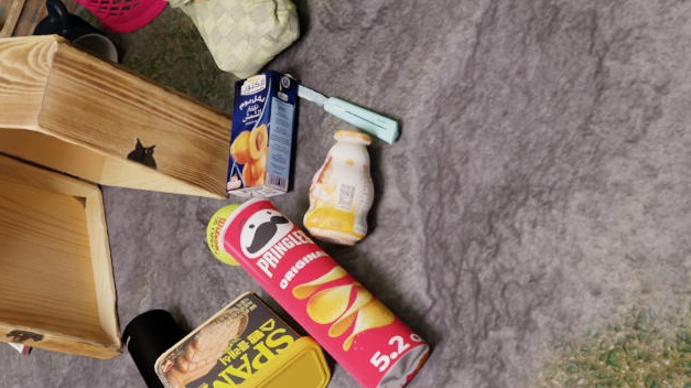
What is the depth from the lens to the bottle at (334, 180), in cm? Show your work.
Opposite edges: (353, 129), (332, 242)
Real size across the line of sight ≈ 11.2 cm
Size in pixels = √((353 − 332)² + (242 − 129)²) = 115 px
Focal length ≈ 1010 px
Depth = focal length × real size / size in pixels = 1010 × 11.2 / 115 = 98.4 cm
